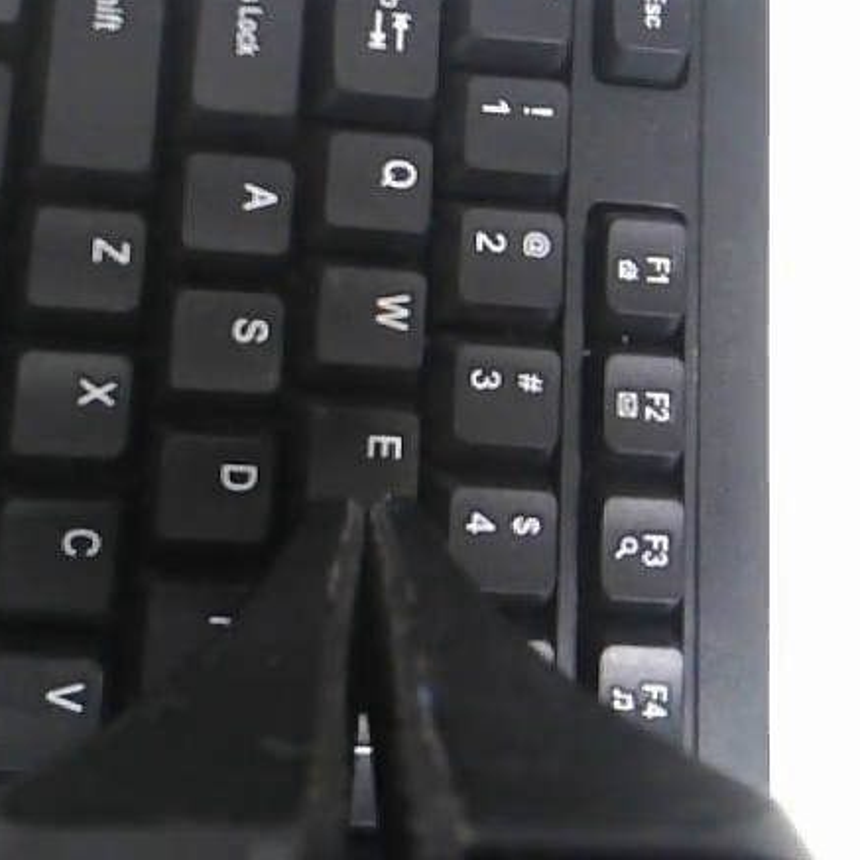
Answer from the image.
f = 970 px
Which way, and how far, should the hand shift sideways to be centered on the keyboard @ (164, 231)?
Left by 2.7 centimetres.
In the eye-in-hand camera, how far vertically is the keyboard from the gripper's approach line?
Up by 4.3 centimetres.
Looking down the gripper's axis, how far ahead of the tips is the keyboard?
2.7 centimetres.
